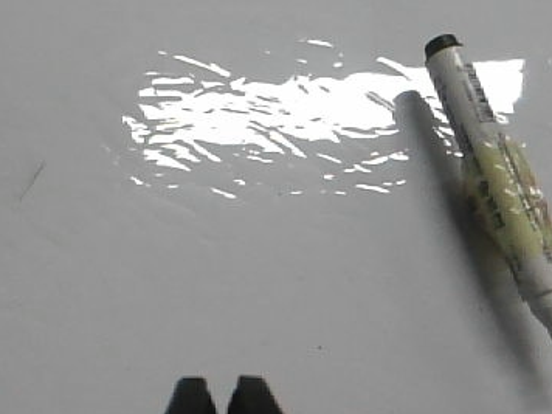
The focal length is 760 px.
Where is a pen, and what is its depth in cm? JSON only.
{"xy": [507, 200], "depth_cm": 26.9}
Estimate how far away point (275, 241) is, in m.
0.276
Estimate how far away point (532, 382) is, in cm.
26.1
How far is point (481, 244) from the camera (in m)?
0.286
